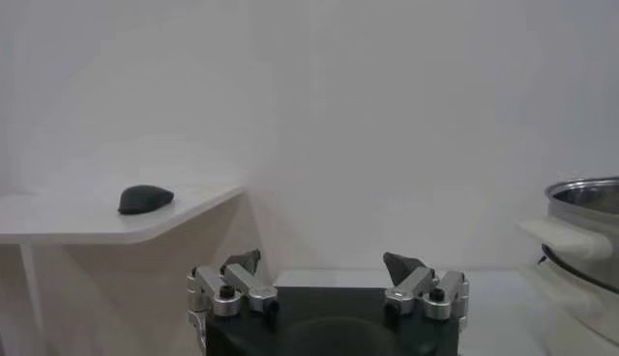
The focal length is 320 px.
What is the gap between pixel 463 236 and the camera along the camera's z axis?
2.195 feet

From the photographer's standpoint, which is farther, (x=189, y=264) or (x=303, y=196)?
(x=189, y=264)

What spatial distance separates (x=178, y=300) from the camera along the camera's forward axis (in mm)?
807

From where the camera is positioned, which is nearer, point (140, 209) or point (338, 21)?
point (140, 209)

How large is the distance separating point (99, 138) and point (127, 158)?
0.08m

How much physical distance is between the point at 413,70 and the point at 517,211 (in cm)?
35.7

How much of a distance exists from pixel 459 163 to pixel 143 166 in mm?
706

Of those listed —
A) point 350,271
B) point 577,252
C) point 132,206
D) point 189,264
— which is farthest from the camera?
point 189,264

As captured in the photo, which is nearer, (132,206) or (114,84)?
(132,206)

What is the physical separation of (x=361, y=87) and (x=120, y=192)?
61.6cm

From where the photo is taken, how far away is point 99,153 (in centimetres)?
75.8

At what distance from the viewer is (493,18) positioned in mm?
589

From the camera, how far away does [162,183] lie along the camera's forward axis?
0.75 metres

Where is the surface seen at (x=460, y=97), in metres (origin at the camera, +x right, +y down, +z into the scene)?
(0.294, -0.161, 0.621)

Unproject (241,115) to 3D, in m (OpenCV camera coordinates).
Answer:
(-0.152, -0.138, 0.691)

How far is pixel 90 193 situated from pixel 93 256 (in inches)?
6.79

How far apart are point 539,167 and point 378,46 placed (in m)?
0.40

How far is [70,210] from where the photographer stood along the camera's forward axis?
0.58m

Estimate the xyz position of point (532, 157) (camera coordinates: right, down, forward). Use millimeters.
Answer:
(437, -44, 622)

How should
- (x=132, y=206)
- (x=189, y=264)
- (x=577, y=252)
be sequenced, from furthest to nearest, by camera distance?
(x=189, y=264) → (x=132, y=206) → (x=577, y=252)

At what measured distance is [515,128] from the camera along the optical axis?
2.022ft

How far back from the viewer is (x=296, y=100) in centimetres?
66.8

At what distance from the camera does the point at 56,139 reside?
766 mm
